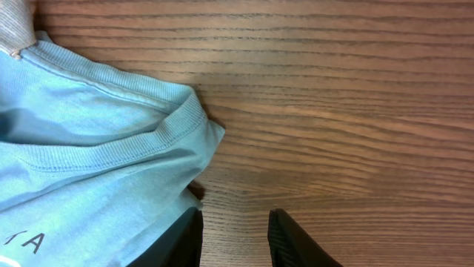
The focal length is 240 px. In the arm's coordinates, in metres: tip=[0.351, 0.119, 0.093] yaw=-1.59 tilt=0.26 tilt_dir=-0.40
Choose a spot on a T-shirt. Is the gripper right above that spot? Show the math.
T-shirt: at (111, 137)
Going straight down, the gripper lands at: (223, 152)
Error right in the picture ≈ -0.081 m
Error up in the picture ≈ 0.015 m
Picture right, in the arm's axes = (cos(yaw), sin(yaw)) = (cos(-1.59), sin(-1.59)) = (-0.019, -1.000)
Picture up, in the arm's axes = (-sin(yaw), cos(yaw)) = (1.000, -0.019)
Move = error right × picture right + error up × picture up = -0.081 × (-0.019, -1.000) + 0.015 × (1.000, -0.019) = (0.017, 0.081) m
Target = tip + move = (0.351, 0.119) + (0.017, 0.081) = (0.368, 0.200) m
Distance to move = √(0.017² + 0.081²) = 0.083 m
Lined up (within 0.02 m)? 0.083 ≥ 0.02, so no
